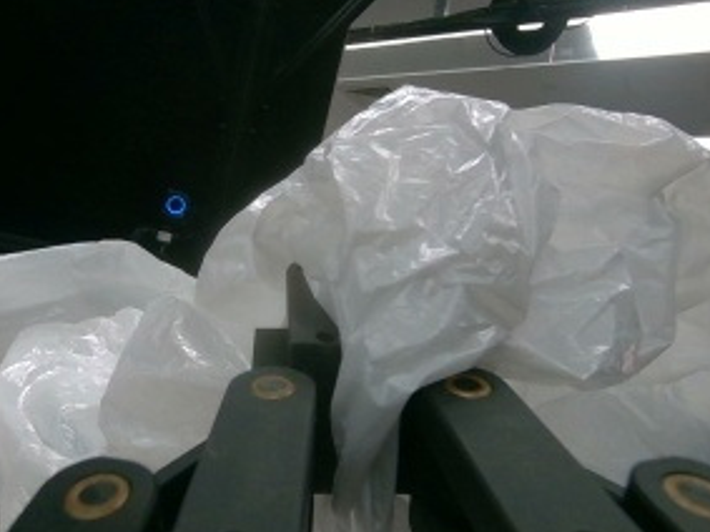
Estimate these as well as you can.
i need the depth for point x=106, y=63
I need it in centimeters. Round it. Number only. 125
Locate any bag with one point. x=457, y=249
